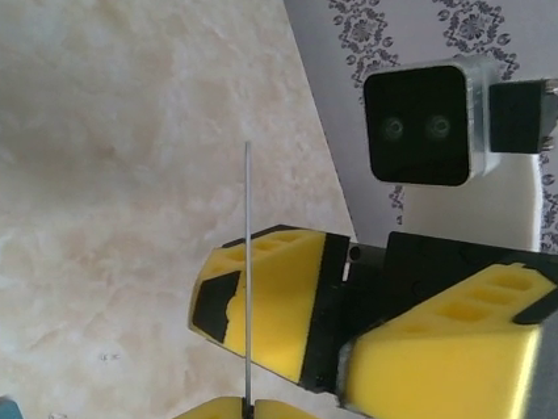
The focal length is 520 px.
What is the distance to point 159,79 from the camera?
46.2 cm

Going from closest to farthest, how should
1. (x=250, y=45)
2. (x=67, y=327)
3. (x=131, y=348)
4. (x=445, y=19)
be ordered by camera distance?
(x=67, y=327)
(x=131, y=348)
(x=250, y=45)
(x=445, y=19)

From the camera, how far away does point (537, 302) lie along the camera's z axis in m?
0.12

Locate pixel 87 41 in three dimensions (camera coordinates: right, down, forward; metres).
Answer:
(-0.151, -0.132, 0.402)

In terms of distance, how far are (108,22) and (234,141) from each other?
0.545ft

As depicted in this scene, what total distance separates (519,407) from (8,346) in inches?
10.82

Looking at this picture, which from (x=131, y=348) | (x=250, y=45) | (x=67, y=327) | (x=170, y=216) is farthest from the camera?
(x=250, y=45)

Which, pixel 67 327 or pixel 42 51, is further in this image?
pixel 42 51

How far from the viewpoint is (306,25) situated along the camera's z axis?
0.78 m

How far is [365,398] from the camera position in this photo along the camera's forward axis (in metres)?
0.11

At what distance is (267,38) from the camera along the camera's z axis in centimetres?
65.5

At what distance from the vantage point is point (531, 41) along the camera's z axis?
0.64 meters

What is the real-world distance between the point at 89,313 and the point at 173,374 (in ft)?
0.28

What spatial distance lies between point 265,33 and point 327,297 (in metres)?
0.53

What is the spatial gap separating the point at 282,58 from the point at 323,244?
1.728ft

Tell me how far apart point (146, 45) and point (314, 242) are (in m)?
0.34

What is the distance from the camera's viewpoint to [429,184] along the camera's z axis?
186 millimetres

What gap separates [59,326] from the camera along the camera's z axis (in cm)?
31.5

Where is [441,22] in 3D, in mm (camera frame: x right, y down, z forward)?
(207, -237, 685)

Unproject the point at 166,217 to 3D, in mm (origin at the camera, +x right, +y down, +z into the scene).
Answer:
(-93, 7, 421)

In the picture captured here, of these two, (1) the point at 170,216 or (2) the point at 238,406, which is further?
(1) the point at 170,216

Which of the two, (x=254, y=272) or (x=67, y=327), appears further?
(x=67, y=327)

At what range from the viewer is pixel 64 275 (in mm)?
328
